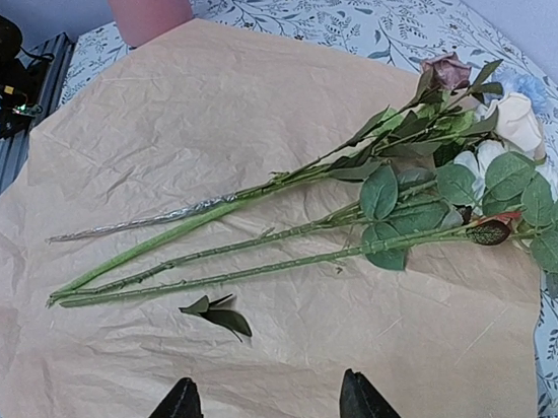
Pulled directly away from the camera, would the blue bloom lead the way ahead of the dark green leaf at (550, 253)? Answer: yes
Scanning the photo from top to bottom, which of the blue bloom or the dark green leaf would you reach last? Answer: the dark green leaf
Starting a slow upward pan at the bottom of the picture, which would a viewer see before the other: the dark green leaf or the blue bloom? Answer: the dark green leaf
If an ultrasonic sensor beside the lens pinged both, which echo would return first: the blue bloom or the dark green leaf? Answer: the dark green leaf
